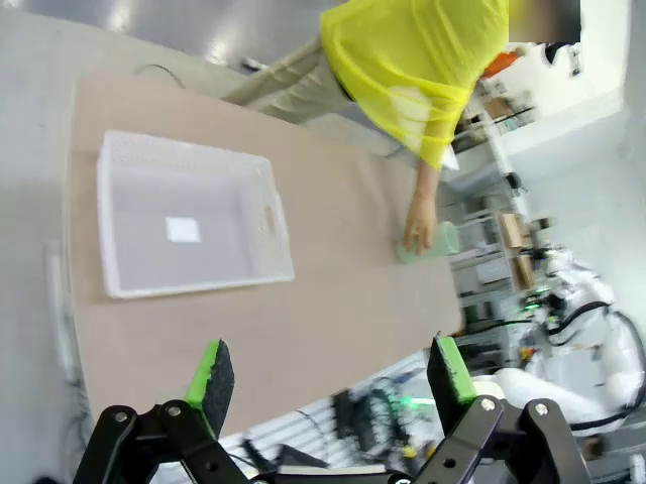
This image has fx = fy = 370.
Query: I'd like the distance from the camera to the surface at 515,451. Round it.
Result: about 0.11 m
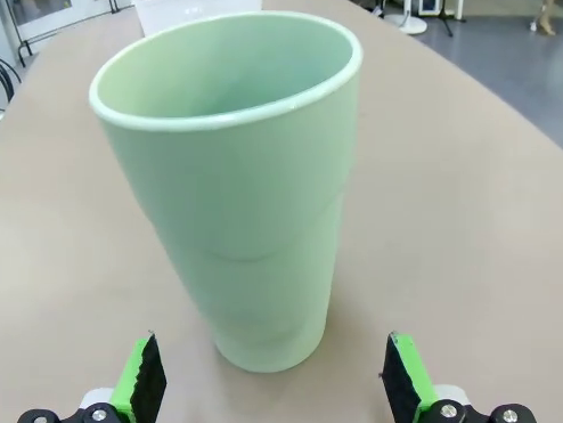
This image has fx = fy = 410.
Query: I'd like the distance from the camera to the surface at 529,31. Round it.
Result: about 2.90 m
